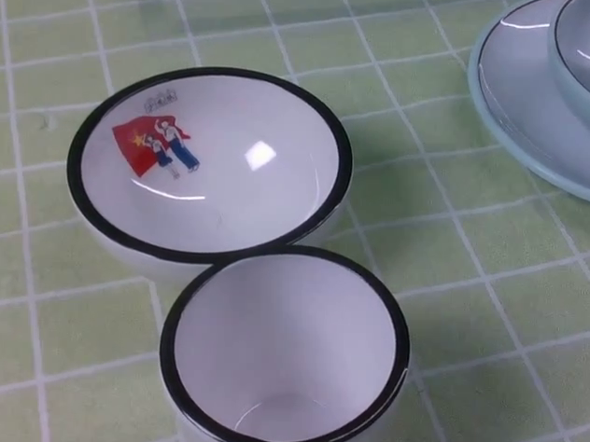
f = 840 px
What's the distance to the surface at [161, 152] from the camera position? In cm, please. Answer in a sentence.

Measured from the camera, the surface at [161, 152] is 39.0 cm away.

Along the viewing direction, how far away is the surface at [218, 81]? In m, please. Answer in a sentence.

The surface at [218, 81] lies at roughly 0.381 m from the camera.

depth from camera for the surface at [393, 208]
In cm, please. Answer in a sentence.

The surface at [393, 208] is at a depth of 39.6 cm.

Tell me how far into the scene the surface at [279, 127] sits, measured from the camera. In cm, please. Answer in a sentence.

The camera is separated from the surface at [279, 127] by 38.1 cm.

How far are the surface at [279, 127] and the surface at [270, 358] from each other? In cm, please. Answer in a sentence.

The real-world distance between the surface at [279, 127] and the surface at [270, 358] is approximately 11.9 cm.

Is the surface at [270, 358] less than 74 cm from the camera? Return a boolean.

True

